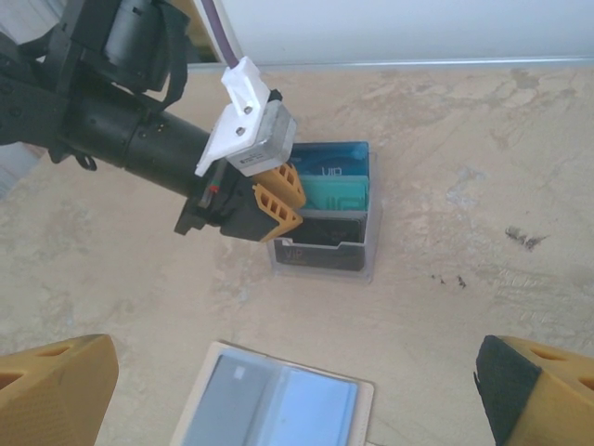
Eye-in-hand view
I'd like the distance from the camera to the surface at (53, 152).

Approx. 24.8 cm

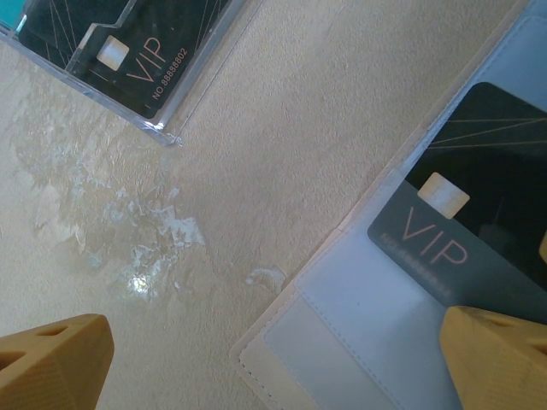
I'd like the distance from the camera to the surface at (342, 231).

Approx. 11.5 cm

